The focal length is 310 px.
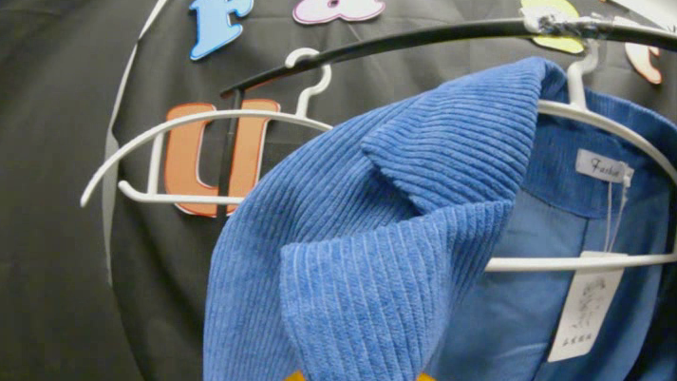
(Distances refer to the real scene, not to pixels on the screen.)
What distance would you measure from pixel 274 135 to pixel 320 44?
0.26 m

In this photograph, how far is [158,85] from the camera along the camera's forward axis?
0.66 m

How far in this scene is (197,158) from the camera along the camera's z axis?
635 mm

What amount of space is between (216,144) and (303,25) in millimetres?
367

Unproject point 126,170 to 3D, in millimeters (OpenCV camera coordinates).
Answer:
(-564, -76, 664)

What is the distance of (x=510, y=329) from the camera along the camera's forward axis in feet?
0.47

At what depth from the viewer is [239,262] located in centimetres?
13.0

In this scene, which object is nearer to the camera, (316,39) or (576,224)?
(576,224)

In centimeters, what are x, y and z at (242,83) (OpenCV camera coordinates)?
(-13.0, -16.6, 37.3)

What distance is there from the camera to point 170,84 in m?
0.66

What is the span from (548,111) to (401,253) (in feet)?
0.39

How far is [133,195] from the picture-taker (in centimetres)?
19.4

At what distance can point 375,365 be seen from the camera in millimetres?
78

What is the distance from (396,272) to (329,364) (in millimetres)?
39

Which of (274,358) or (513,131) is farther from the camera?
(274,358)

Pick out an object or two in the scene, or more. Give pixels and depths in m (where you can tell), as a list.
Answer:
- collar (458, 138): 0.102 m
- white hanger (611, 128)
- black rail (421, 40): 0.200 m

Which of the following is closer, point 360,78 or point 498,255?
point 498,255

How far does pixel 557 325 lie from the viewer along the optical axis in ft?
0.44
